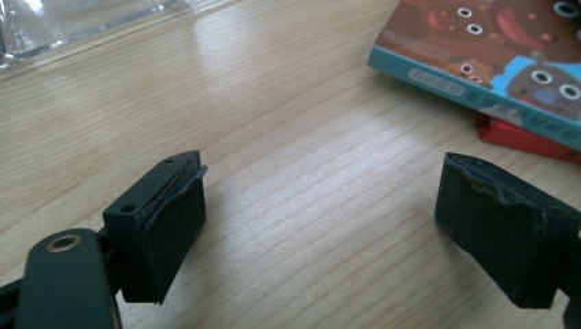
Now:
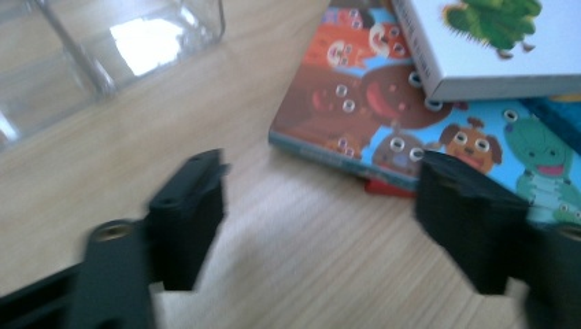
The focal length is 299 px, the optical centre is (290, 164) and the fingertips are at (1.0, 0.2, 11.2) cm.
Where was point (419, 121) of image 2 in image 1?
[570, 55]
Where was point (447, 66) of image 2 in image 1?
out of view
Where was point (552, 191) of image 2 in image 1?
out of view
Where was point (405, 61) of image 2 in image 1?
out of view
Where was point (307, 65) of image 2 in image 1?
out of view
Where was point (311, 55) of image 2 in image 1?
out of view
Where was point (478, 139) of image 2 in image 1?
out of view
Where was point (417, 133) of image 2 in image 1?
[568, 68]
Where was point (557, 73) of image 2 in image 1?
out of view
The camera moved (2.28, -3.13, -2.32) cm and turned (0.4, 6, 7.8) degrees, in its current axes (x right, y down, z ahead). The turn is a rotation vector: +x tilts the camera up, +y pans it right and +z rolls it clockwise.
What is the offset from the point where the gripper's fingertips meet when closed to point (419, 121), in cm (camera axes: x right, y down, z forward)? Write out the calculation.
Same point in image 1: (570, 55)
Lens distortion: small
Corrected for the turn = (570, 55) rotated by (-0.4, -6, -7.8) degrees = (501, 34)
Parallax in y = 34 - 121 = -87 px
Pixels from centre = 34 - 164 = -130 px
Depth = (focal length * move down - pixels from centre * move ahead) / parallax = (299 * (-3.13) - (-130) * (-2.32)) / (-87) = (-935.87 - 301.6) / (-87) = -1237.47 / (-87) = 14.2 cm
Right of the camera = (x - centre x) * depth / focal length = (419 - 290) * 14.2 / 299 = 6.1 cm
Down from the camera = (y - centre y) * depth / focal length = (121 - 164) * 14.2 / 299 = -2.0 cm
Offset = (right, down, depth) - fingertips = (6.1, -2.0, 14.2) - (1.0, 0.2, 11.2) = (5.1, -2.2, 3.0) cm
Between the fingers? no
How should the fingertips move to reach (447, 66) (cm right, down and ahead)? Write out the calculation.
Same point in image 1: out of view, so can't triangulate
Depth by eye ~ 12.8 cm
Right of the camera = (x - centre x) * depth / focal length = (447 - 290) * 12.8 / 299 = 6.7 cm
Down from the camera = (y - centre y) * depth / focal length = (66 - 164) * 12.8 / 299 = -4.2 cm
Offset = (right, down, depth) - fingertips = (6.7, -4.2, 12.8) - (1.0, 0.2, 11.2) = (5.7, -4.4, 1.6) cm
Between the fingers? no
